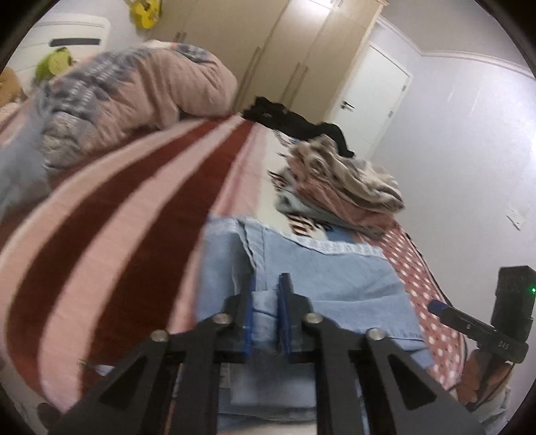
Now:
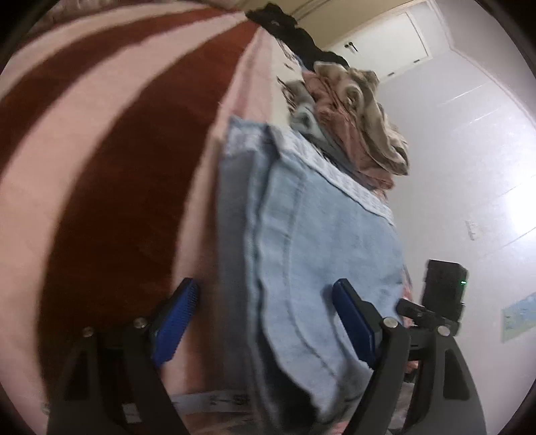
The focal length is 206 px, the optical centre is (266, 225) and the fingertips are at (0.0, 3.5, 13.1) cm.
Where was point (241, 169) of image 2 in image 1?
[216, 253]
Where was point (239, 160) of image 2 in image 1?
[214, 247]
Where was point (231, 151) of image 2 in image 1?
[209, 241]
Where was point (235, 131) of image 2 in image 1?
[210, 229]
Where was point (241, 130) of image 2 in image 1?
[213, 227]
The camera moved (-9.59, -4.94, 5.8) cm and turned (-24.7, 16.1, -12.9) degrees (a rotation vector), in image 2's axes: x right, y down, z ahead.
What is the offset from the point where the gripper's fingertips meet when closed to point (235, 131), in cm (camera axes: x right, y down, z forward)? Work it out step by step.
In image 1: (210, 229)
Lens distortion: small
Without the rotation = (210, 229) rotated by (24.7, -16.1, 12.9) degrees = (142, 104)
Parallax in x = 142 - 235 = -93 px
Pixels from centre = 142 - 266 = -124 px
Depth = (focal length × move right - pixels from centre × move ahead) / parallax = (206 × (-9.59) - (-124) × 5.8) / (-93) = (-1975.54 - (-719.2)) / (-93) = -1256.34 / (-93) = 13.5 cm
Right of the camera ≈ -2.2 cm
Down from the camera ≈ -6.7 cm
Offset = (right, down, depth) - fingertips = (-2.2, -6.7, 13.5) - (0.0, 3.5, 13.1) = (-2.2, -10.2, 0.4) cm
Between the fingers? no
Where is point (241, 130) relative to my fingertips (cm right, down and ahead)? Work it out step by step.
In image 1: (213, 227)
Lens distortion: small
Without the rotation = (213, 227) rotated by (24.7, -16.1, 12.9) degrees = (146, 103)
Parallax in x = 146 - 241 = -95 px
Pixels from centre = 146 - 266 = -120 px
Depth = (focal length × move right - pixels from centre × move ahead) / parallax = (206 × (-9.59) - (-120) × 5.8) / (-95) = (-1975.54 - (-696)) / (-95) = -1279.54 / (-95) = 13.5 cm
Right of the camera ≈ -1.8 cm
Down from the camera ≈ -6.8 cm
Offset = (right, down, depth) - fingertips = (-1.8, -6.8, 13.5) - (0.0, 3.5, 13.1) = (-1.8, -10.3, 0.4) cm
Between the fingers? no
